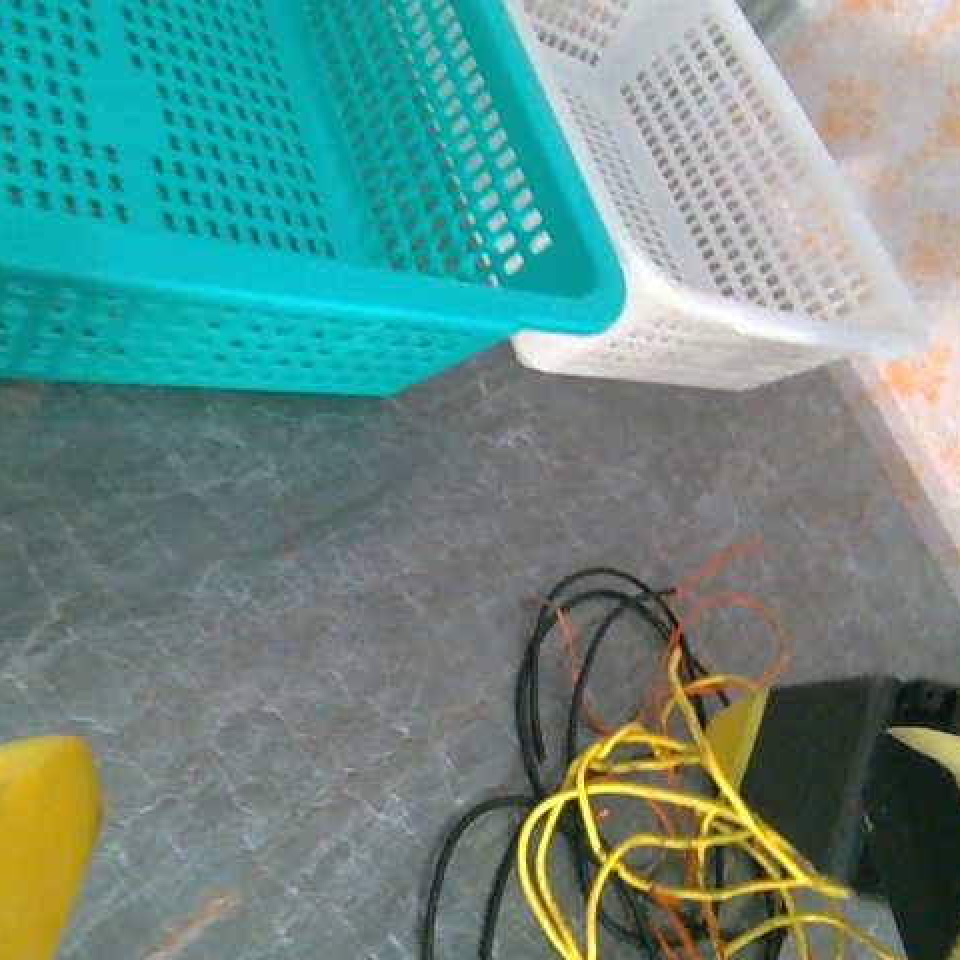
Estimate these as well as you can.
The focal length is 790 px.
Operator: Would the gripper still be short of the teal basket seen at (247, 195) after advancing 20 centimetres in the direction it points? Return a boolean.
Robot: True
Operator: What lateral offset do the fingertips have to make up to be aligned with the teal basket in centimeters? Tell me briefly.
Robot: Around 10.2 centimetres to the left.
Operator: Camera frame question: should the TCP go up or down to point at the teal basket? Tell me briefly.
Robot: The gripper should go up.
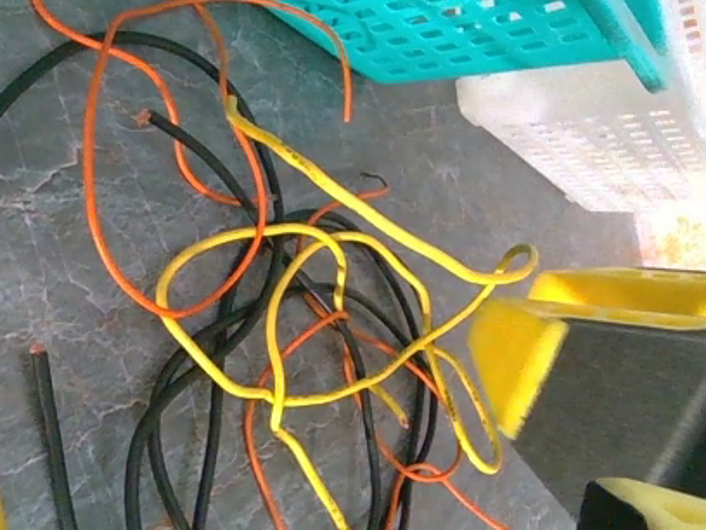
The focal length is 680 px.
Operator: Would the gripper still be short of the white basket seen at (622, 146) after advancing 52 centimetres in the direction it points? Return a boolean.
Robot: False
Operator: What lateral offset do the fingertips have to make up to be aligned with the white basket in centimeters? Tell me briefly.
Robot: Around 16.7 centimetres to the right.
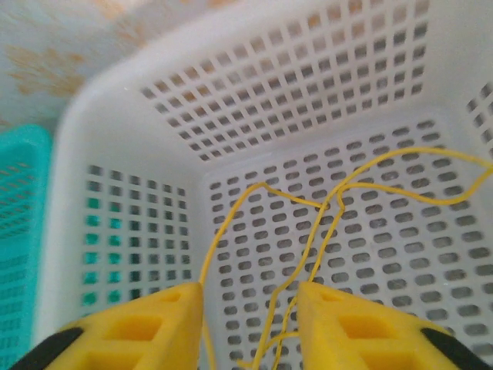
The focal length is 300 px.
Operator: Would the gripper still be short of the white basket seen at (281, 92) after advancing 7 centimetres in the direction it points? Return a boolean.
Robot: True
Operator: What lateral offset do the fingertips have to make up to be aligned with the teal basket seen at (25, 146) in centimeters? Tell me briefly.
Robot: Around 14.3 centimetres to the left.
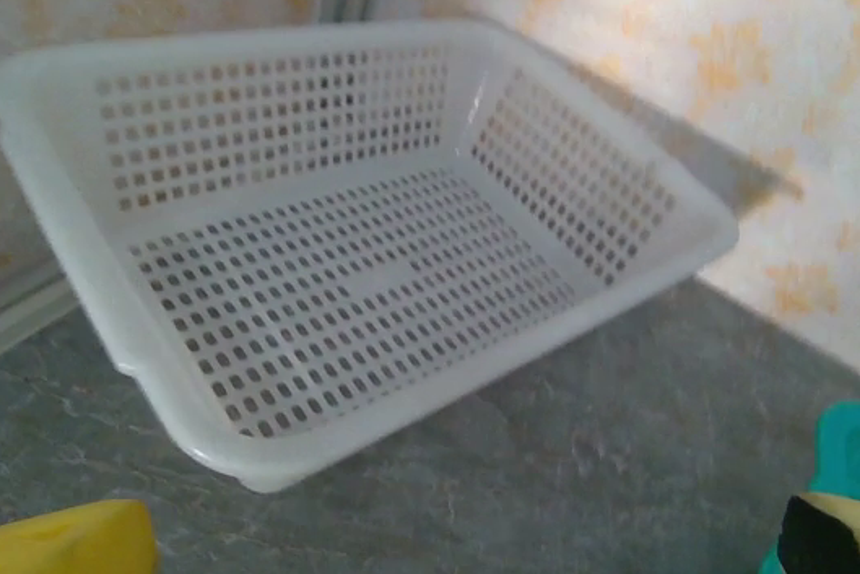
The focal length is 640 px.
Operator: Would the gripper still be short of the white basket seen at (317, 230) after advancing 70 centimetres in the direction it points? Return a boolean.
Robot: False
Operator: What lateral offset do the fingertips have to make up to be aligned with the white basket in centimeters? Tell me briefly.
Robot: Around 10.0 centimetres to the left.
